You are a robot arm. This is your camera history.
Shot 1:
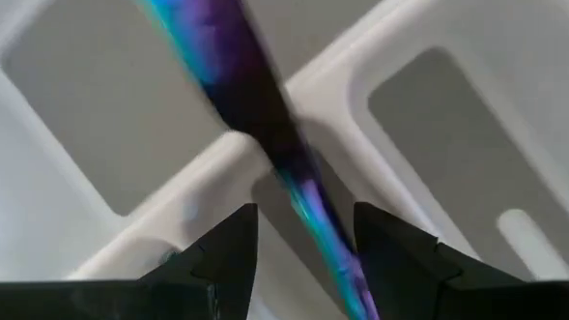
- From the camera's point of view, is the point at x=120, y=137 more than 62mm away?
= yep
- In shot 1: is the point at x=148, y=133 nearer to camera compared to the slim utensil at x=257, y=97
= nope
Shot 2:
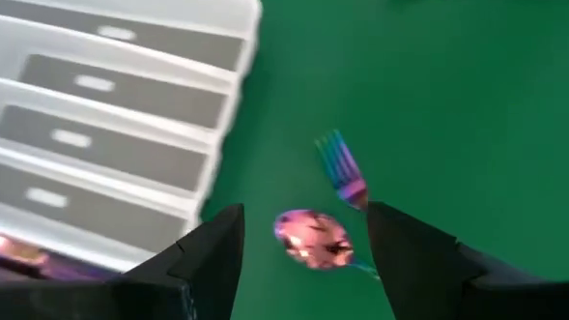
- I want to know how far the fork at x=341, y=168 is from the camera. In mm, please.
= 276
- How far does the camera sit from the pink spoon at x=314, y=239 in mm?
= 245
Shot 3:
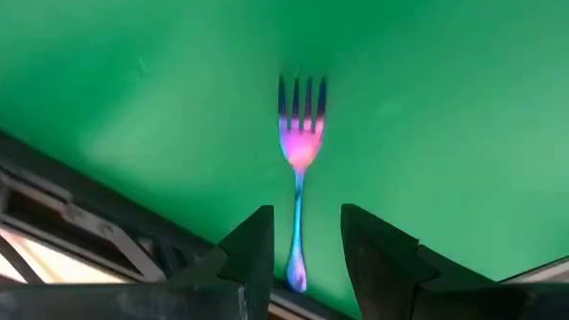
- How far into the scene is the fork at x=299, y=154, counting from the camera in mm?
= 204
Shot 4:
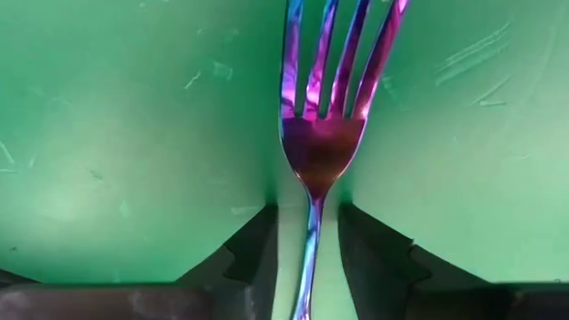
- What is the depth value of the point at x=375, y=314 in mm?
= 76
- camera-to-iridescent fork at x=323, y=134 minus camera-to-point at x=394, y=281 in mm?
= 27
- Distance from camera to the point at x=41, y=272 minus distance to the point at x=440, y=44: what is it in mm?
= 43
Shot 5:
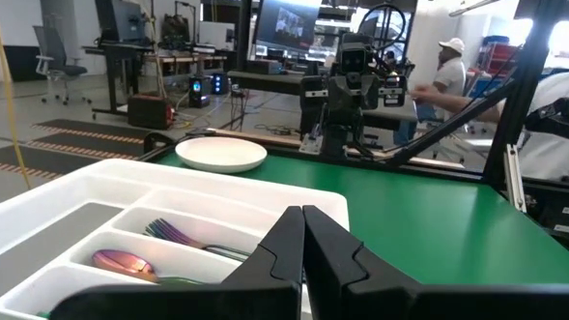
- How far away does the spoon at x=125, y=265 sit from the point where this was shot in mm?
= 306
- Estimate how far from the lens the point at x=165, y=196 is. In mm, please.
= 442
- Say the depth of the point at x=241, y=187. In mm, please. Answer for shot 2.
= 280
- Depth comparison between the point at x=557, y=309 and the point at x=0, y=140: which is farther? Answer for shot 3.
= point at x=0, y=140
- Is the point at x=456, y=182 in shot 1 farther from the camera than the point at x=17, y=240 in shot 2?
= nope
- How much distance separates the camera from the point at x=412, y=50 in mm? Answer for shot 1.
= 117
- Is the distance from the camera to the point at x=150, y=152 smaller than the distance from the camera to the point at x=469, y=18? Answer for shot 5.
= yep
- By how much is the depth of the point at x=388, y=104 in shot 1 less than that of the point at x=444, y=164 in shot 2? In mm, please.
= 147
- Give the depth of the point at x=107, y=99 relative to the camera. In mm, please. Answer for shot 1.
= 138
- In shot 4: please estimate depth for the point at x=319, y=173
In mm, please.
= 96
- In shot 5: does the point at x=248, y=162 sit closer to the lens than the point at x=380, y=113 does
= yep
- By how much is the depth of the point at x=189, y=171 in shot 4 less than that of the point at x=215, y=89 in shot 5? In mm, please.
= 5107
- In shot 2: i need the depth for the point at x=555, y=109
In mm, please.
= 271
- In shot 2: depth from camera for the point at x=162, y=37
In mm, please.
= 321
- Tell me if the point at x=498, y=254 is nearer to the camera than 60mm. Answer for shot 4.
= nope
